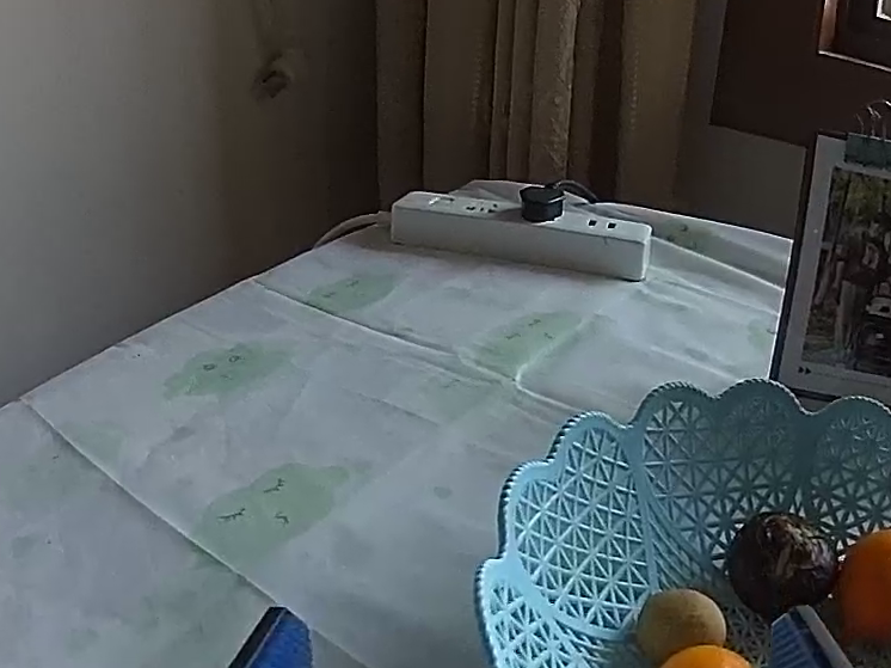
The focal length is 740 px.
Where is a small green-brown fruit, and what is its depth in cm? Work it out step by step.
Pixel: (680, 620)
Endpoints: (635, 638), (720, 608)
Apparent size = √((720 - 635)² + (638 - 608)²) = 90 px
Real size ≈ 2.8 cm
Depth = focal length × real size / apparent size = 740 × 2.8 / 90 = 23.0 cm
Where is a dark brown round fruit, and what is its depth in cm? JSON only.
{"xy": [781, 561], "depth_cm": 23.5}
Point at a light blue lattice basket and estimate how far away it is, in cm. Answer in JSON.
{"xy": [578, 518], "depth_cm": 23.6}
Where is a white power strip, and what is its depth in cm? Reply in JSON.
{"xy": [518, 232], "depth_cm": 49.7}
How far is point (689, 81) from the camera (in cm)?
79.4
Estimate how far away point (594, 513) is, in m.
0.242
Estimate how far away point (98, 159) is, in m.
0.570
